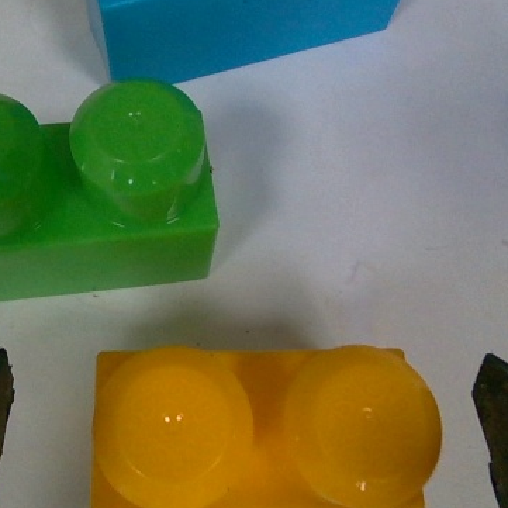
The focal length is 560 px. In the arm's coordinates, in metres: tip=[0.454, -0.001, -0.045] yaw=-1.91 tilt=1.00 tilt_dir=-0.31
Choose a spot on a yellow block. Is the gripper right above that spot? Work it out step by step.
Yellow block: at (261, 431)
Going straight down, the gripper lands at: (240, 375)
Gap right in the image ≈ 0.004 m
Gap up in the image ≈ -0.010 m
Image right, in the arm's axes = (cos(yaw), sin(yaw)) = (cos(-1.91), sin(-1.91)) = (-0.333, -0.943)
Image up, in the arm's axes = (-sin(yaw), cos(yaw)) = (0.943, -0.333)
Move = gap right × image right + gap up × image up = 0.004 × (-0.333, -0.943) + (-0.010) × (0.943, -0.333) = (-0.011, 0.000) m
Target = tip + move = (0.454, -0.001) + (-0.011, 0.000) = (0.443, -0.001) m
Length of the move = √((-0.011)² + 0.000²) = 0.011 m
Lined up (within 0.02 m)? 0.011 < 0.02, so yes
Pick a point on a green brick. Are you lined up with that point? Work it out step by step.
Green brick: at (76, 194)
Going straight down, the gripper lands at: (240, 375)
Gap right in the image ≈ -0.034 m
Gap up in the image ≈ 0.038 m
Image right, in the arm's axes = (cos(yaw), sin(yaw)) = (cos(-1.91), sin(-1.91)) = (-0.333, -0.943)
Image up, in the arm's axes = (-sin(yaw), cos(yaw)) = (0.943, -0.333)
Move = gap right × image right + gap up × image up = -0.034 × (-0.333, -0.943) + 0.038 × (0.943, -0.333) = (0.047, 0.019) m
Target = tip + move = (0.454, -0.001) + (0.047, 0.019) = (0.501, 0.018) m
Length of the move = √(0.047² + 0.019²) = 0.051 m
Lined up (within 0.02 m)? 0.051 ≥ 0.02, so no
